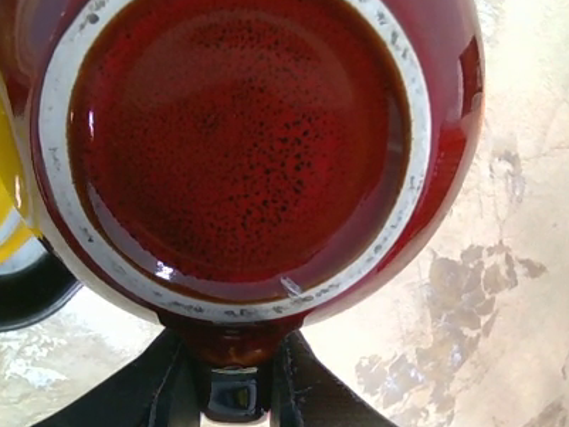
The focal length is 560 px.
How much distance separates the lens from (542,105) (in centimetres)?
37.1

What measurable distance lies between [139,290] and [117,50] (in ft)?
0.122

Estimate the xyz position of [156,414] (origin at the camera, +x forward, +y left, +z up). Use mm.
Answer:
(83, 20, -31)

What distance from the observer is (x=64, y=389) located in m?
0.285

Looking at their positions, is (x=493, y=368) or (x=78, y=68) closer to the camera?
(x=78, y=68)

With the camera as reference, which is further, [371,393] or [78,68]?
[371,393]

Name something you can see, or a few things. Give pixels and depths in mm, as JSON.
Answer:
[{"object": "dark red mug", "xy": [246, 129], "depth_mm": 84}]

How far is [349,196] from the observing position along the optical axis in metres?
0.088

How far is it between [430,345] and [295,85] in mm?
352

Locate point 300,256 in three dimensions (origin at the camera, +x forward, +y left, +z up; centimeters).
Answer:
(8.9, -0.2, -0.7)

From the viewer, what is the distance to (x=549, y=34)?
35.5 cm

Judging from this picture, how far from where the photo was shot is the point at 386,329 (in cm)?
37.5

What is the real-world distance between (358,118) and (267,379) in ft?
0.196

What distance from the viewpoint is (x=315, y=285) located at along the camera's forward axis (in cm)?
9.1

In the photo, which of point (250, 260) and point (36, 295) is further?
point (36, 295)

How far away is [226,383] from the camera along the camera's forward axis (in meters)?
0.114

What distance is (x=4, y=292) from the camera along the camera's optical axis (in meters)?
0.245

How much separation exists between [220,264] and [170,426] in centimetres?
2.9
